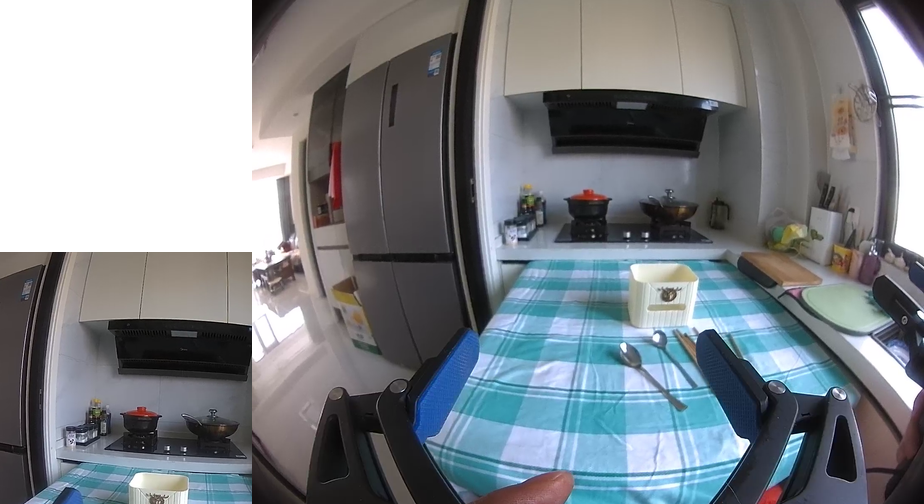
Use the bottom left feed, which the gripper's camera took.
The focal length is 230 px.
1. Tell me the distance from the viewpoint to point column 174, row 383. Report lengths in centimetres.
It's about 159 cm away.
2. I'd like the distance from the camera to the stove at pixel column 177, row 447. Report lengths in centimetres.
About 123 cm from the camera.
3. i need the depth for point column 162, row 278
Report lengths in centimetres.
I'd estimate 128 cm.
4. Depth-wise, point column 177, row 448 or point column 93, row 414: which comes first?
That's point column 177, row 448.
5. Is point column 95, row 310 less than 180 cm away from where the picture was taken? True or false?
True
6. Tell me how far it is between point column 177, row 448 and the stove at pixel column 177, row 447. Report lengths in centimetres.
About 2 cm, straight-line.
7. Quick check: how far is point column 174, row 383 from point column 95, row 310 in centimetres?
They're about 73 cm apart.
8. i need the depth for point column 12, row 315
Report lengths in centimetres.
124 cm, roughly.
